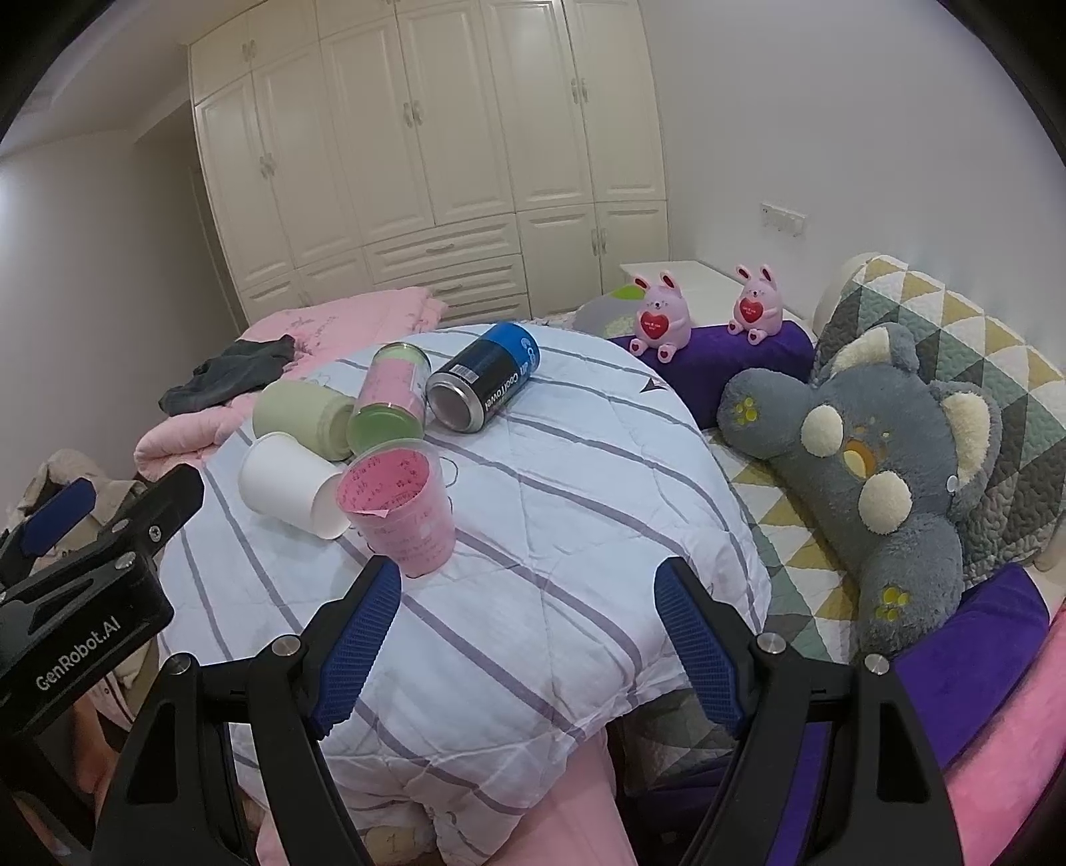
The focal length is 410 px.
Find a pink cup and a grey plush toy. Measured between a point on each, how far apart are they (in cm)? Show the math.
Pink cup: pixel (394, 488), depth: about 25.1 cm
Grey plush toy: pixel (857, 422), depth: about 48.9 cm
Difference across the image: about 60.7 cm
Depth difference = 48.9 - 25.1 = 23.8 cm
Straight-line distance = sqrt(difference across the image^2 + depth difference^2) = sqrt(60.7^2 + 23.8^2) = 65.2 cm
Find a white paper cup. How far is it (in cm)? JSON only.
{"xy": [283, 479], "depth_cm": 25.8}
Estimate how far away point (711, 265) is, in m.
1.50
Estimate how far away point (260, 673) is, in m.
0.06
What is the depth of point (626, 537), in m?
0.25
